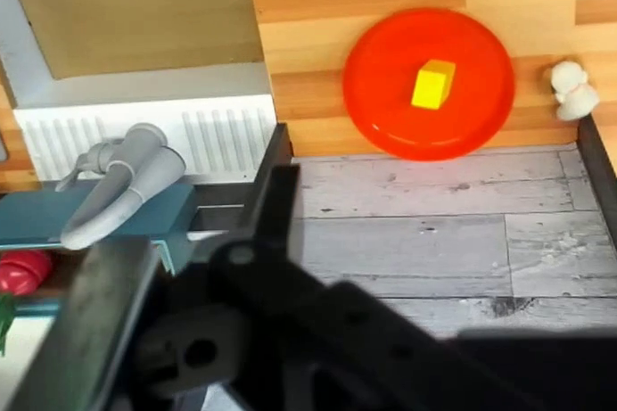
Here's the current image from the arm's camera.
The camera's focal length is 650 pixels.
Q1. Turning the camera which way, left or right, would succeed in moving the round red-orange plate at (425, 34) toward the centre of the frame?
A1. right

Q2. If the hand sits mid-frame, which side of it, right or left, has less room to spare because of the round red-orange plate at (425, 34)?
A2. right

